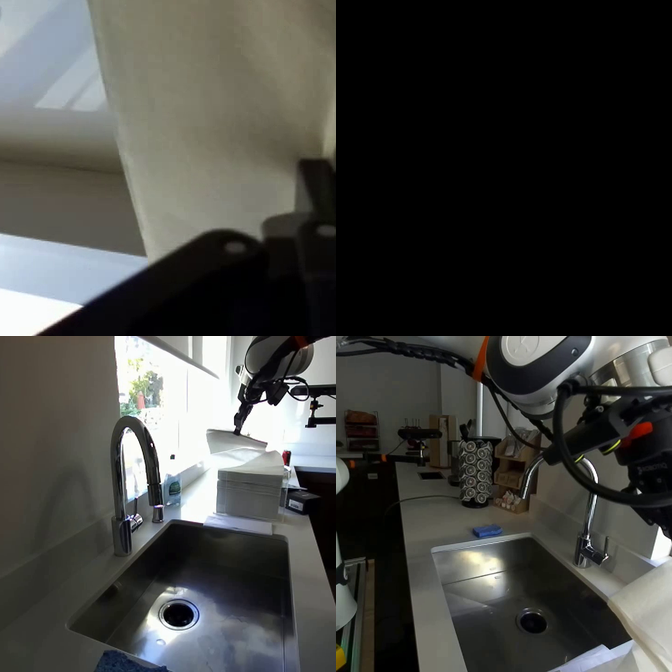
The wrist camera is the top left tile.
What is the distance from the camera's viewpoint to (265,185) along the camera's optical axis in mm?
182

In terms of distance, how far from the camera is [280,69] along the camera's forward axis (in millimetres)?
164

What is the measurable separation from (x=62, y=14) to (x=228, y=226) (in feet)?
1.408

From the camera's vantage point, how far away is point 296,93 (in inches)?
6.52

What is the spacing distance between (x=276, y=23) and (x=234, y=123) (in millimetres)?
31

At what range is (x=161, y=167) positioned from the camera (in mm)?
196

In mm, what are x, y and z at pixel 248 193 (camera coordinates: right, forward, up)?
(23, 186, -7)

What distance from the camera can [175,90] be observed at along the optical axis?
18.1 cm

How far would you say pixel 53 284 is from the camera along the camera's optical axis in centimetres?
69.7

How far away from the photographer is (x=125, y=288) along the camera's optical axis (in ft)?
0.363

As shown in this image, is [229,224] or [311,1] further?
[229,224]

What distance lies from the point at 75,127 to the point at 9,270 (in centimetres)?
17.0

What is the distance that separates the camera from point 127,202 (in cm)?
66.1

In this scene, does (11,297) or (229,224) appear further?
(11,297)

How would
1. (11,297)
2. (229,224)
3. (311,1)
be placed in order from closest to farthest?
(311,1) < (229,224) < (11,297)

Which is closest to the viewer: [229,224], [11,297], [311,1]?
[311,1]

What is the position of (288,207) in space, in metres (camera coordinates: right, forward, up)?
(0.034, 0.182, -0.011)

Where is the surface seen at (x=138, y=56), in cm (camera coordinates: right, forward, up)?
(-0.8, 18.1, 3.1)

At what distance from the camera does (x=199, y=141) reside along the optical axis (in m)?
0.185

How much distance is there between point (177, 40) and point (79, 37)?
43.4 cm
